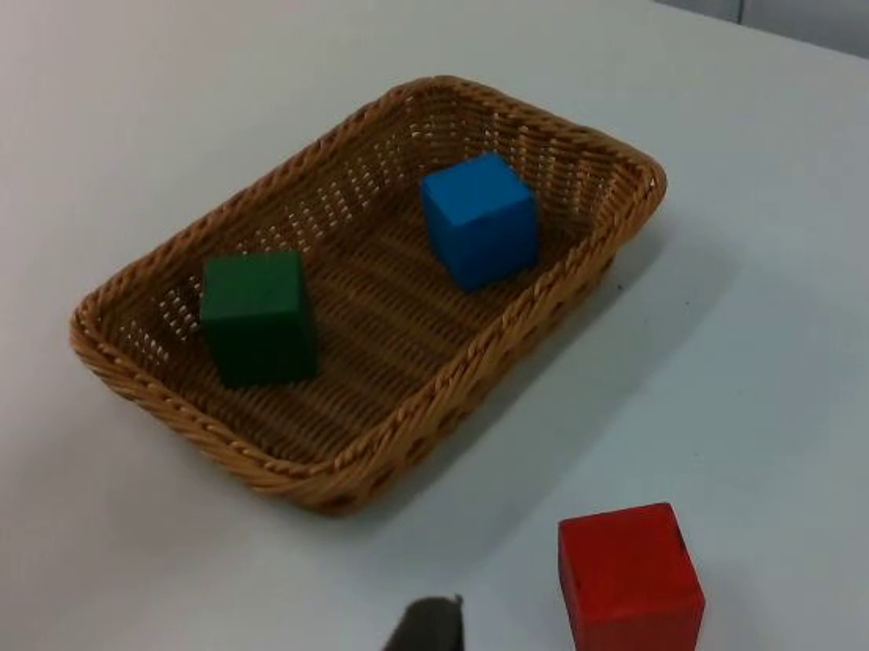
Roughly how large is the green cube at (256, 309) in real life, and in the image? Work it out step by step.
Physical size: about 6.8 cm
Opposite edges: (251, 255), (264, 383)
Size in pixels = sqrt((264 - 251)^2 + (383 - 255)^2) = 129 px
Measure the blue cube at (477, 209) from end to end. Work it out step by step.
Physical size: about 6.8 cm
Opposite edges: (461, 164), (502, 278)
Size in pixels = sqrt((502 - 461)^2 + (278 - 164)^2) = 121 px
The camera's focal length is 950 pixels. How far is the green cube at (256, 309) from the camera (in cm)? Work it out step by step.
Depth = focal length * physical size / size in pixels = 950 * 6.8 / 129 = 50.1 cm
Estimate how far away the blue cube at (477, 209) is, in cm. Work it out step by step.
Depth = focal length * physical size / size in pixels = 950 * 6.8 / 121 = 53.4 cm
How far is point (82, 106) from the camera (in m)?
0.726
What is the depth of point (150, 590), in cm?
44.9
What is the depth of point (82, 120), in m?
0.713
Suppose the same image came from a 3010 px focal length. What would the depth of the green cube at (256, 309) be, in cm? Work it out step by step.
Depth = focal length * physical size / size in pixels = 3010 * 6.8 / 129 = 158.7 cm
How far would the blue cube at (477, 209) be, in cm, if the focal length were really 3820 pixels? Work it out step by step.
Depth = focal length * physical size / size in pixels = 3820 * 6.8 / 121 = 214.7 cm
